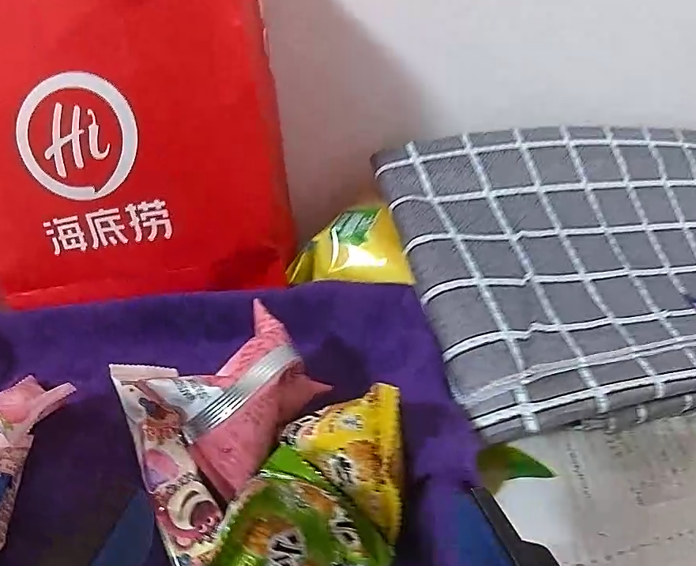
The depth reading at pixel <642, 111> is 36.7 cm.
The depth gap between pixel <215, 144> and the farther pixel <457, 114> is 10.7 cm.
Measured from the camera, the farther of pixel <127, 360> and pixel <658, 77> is pixel <658, 77>.
